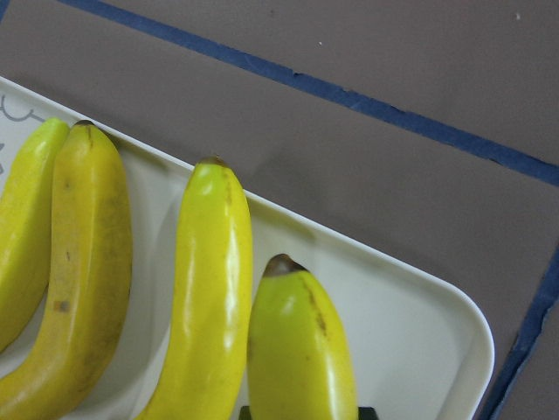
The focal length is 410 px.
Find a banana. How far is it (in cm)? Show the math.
Location: (300, 371)
Endpoints: (249, 336), (345, 336)
Size in pixels = 345 − 249 = 96 px
True size ≈ 3.2 cm
Depth = focal length × true size / size in pixels = 410 × 3.2 / 96 = 13.7 cm
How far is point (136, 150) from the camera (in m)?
0.255
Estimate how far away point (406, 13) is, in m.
0.226
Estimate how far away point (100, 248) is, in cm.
22.4
